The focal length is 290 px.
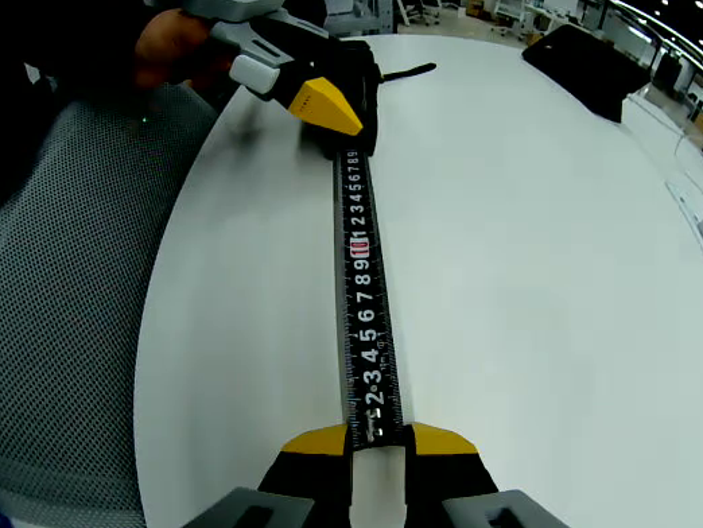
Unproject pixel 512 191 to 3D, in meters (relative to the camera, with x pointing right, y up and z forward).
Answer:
(0.113, 0.054, 0.176)

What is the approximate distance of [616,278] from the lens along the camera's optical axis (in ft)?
0.441

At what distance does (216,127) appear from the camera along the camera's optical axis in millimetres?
270

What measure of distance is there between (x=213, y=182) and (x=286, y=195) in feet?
0.260

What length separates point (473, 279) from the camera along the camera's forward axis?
0.489 ft

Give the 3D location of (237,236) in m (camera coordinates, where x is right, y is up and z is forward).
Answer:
(-0.078, 0.019, 0.184)

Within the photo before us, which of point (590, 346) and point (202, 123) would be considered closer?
point (590, 346)

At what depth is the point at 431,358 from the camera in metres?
0.132

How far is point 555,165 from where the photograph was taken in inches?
7.35

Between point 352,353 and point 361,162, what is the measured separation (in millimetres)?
132

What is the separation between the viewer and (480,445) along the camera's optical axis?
107 millimetres

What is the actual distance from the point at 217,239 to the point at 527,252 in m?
0.206

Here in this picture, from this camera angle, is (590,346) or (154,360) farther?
(154,360)

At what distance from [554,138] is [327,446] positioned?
0.984ft

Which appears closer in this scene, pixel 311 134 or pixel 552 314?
pixel 552 314

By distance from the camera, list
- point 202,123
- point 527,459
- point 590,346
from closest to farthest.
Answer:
point 527,459, point 590,346, point 202,123

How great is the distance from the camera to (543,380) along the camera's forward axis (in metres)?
0.116

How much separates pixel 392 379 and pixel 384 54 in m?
0.423

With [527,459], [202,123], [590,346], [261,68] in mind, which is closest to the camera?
[527,459]

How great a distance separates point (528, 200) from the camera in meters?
0.171

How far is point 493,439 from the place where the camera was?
0.107 m

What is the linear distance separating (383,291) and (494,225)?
90 millimetres

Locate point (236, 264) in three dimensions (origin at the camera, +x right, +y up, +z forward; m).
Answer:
(-0.074, 0.000, 0.173)
